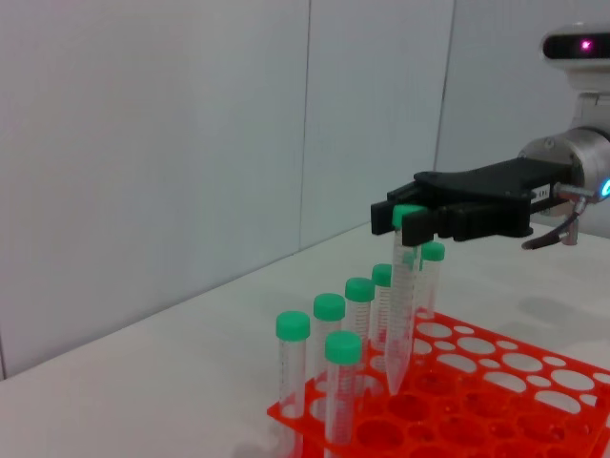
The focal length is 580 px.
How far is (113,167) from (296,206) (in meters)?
0.276

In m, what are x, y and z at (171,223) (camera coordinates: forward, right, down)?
(0.576, -0.126, -0.008)

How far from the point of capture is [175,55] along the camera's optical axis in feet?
1.719

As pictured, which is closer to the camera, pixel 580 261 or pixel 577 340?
pixel 577 340

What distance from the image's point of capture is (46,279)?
1.600ft

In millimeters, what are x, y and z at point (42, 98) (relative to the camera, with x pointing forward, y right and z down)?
(442, -193, -100)

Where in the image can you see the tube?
(401, 297)

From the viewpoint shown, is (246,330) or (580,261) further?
(580,261)

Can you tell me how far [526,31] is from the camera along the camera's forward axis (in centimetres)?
87.1

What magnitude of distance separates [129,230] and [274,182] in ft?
0.657

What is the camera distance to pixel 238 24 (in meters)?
0.570

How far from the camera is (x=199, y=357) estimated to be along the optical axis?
516 millimetres

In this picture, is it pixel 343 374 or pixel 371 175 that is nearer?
pixel 343 374

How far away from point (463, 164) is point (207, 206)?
21.08 inches

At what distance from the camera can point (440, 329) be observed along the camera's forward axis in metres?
0.506

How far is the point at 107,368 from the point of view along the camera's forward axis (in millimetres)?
492

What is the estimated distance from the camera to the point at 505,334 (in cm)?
58.9

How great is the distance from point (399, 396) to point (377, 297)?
7.0 centimetres
